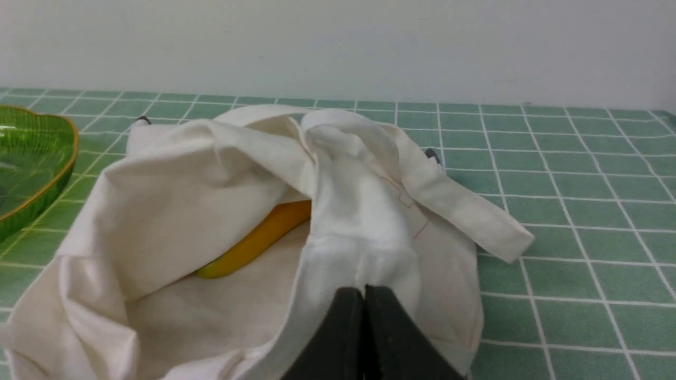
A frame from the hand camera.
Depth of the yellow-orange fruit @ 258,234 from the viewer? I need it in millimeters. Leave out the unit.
346

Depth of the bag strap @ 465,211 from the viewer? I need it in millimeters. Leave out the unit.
353

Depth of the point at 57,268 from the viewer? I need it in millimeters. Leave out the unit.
271

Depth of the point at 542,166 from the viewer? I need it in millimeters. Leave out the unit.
487

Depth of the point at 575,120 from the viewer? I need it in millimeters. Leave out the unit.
569

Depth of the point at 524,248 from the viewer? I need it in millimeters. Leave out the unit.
353

